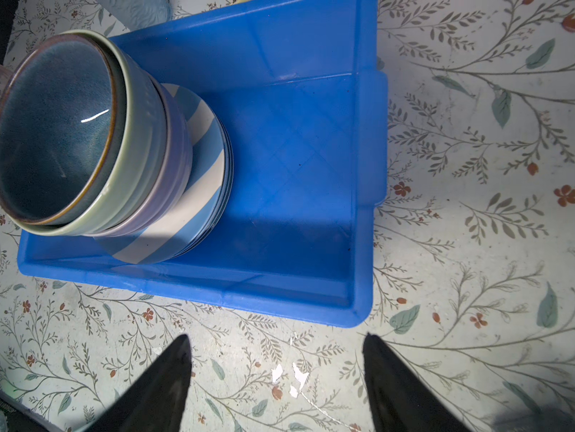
What's the 3D distance the blue bin located at (319, 149) to the spot at (22, 102)?
Answer: The real-world distance between the blue bin located at (319, 149) and the spot at (22, 102) is approximately 28 centimetres.
Which is closer to where the photo was taken from, the spot at (280, 45) or the spot at (263, 92)?
Answer: Between the spot at (280, 45) and the spot at (263, 92), the one more in the foreground is the spot at (280, 45).
what is distance of the spot at (210, 52) to the camera
Answer: The depth at the spot at (210, 52) is 25 centimetres.
Would you say the blue bin located at (319, 149) sits under 18 centimetres away from the camera?
Answer: No
Looking at this photo, is the spot at (284, 233) or the spot at (103, 226) farther from where the picture was taken?
Answer: When the spot at (284, 233) and the spot at (103, 226) are compared by camera distance, the farther is the spot at (284, 233).
